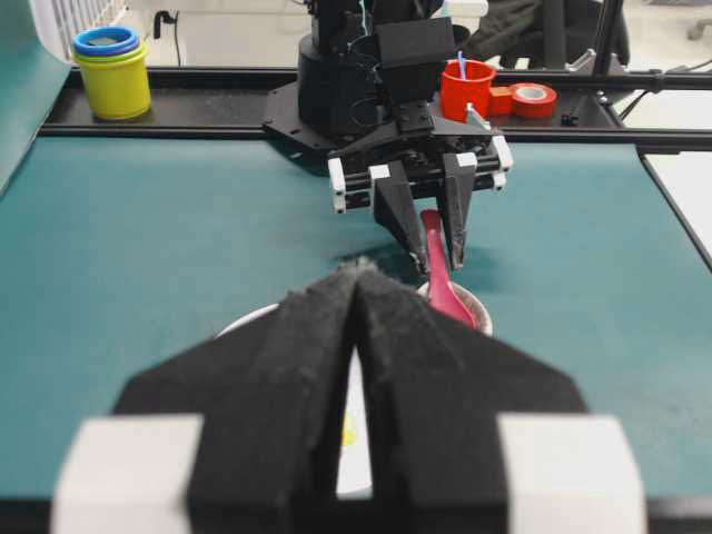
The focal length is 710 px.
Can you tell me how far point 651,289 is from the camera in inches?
22.88

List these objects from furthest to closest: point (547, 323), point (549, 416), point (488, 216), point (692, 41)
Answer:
point (692, 41)
point (488, 216)
point (547, 323)
point (549, 416)

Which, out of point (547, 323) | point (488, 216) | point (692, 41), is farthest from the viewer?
point (692, 41)

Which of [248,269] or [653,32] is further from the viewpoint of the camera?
[653,32]

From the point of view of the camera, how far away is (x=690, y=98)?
97.6 cm

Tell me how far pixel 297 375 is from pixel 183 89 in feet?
2.858

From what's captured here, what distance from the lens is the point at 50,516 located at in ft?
0.207

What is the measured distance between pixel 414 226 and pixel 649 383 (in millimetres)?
200

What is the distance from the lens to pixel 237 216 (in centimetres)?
66.2

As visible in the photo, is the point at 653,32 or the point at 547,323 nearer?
the point at 547,323

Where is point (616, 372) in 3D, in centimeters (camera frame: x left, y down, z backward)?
(-19.7, 7.9, -50.7)

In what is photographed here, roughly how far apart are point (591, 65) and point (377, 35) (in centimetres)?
51.8

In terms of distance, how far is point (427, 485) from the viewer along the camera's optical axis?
5.9 cm

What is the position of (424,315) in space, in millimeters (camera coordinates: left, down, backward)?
(-11, 7, -94)

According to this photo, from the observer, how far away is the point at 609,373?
0.506 m

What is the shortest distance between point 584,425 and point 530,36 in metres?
1.914

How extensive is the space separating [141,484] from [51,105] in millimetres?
833

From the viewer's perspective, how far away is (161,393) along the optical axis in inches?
2.85

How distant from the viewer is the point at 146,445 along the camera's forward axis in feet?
0.213

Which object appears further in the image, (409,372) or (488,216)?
(488,216)

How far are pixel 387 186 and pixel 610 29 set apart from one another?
537mm

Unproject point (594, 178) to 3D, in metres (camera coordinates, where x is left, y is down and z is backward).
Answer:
(-0.259, -0.086, -0.728)

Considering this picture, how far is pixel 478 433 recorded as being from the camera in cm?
6.5
